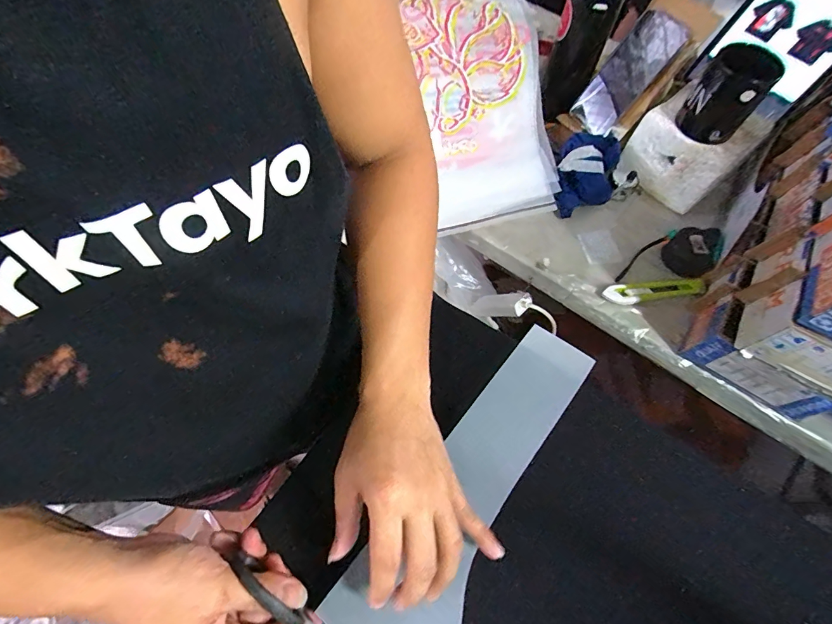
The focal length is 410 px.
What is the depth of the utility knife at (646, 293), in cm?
58.4
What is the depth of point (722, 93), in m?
0.51
